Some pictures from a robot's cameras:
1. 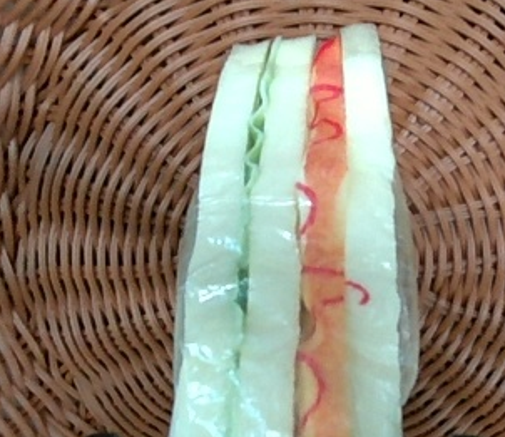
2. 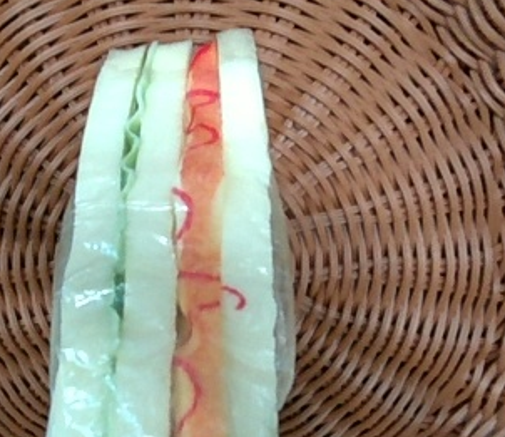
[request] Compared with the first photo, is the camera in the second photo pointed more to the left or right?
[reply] right
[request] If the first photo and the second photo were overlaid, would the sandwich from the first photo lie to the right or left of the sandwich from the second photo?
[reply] right
